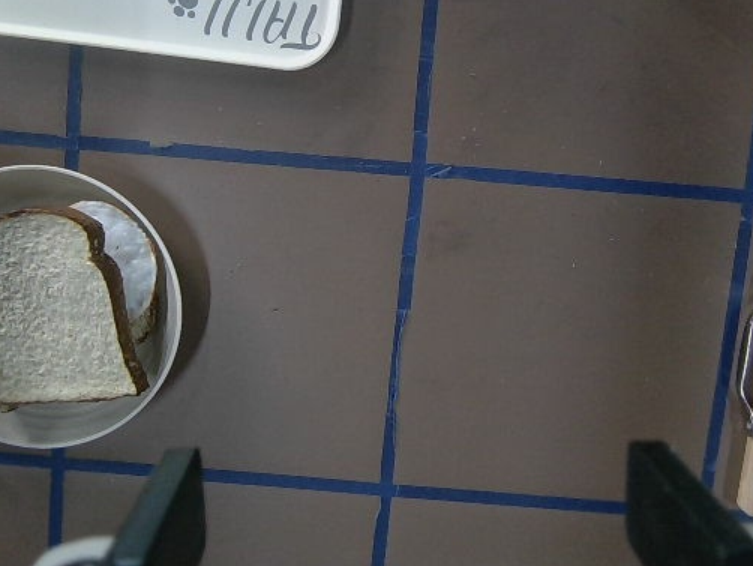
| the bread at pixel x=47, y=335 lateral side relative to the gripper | left |
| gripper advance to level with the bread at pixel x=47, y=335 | 12 inches |
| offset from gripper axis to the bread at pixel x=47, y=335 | left 9 inches, down 2 inches |
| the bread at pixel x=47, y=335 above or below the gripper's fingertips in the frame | above |
